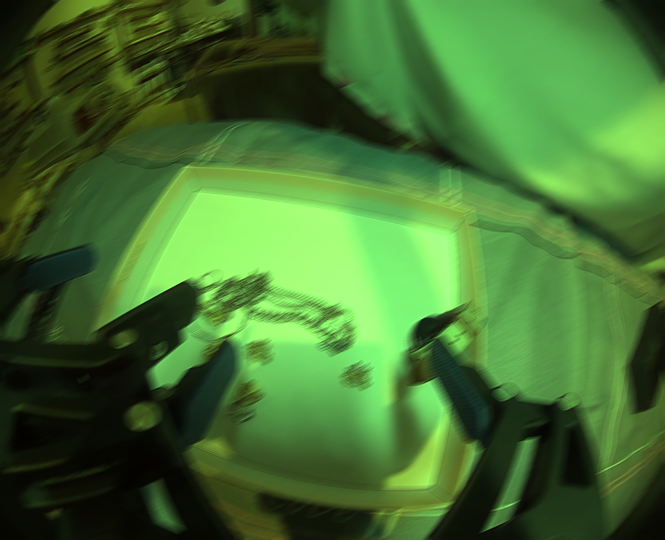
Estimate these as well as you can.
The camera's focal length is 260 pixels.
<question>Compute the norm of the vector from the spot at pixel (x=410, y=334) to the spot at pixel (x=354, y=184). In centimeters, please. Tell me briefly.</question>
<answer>About 13.7 cm apart.</answer>
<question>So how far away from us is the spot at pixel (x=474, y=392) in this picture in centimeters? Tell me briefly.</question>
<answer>It's roughly 6.9 cm from the lens.</answer>
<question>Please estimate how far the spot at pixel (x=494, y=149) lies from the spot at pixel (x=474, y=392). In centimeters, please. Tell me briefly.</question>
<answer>Roughly 32.1 cm.</answer>
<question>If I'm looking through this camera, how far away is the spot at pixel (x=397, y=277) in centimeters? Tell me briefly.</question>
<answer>It's about 21.5 cm away.</answer>
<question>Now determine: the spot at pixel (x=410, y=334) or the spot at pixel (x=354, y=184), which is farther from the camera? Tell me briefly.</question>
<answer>That would be the spot at pixel (x=354, y=184).</answer>
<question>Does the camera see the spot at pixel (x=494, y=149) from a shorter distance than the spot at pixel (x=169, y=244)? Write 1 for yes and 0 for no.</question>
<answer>0</answer>
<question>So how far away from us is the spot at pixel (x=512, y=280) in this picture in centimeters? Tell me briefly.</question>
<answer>Close to 21.0 cm.</answer>
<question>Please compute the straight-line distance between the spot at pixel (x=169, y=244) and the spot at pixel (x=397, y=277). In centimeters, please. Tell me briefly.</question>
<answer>I get 22.6 cm.</answer>
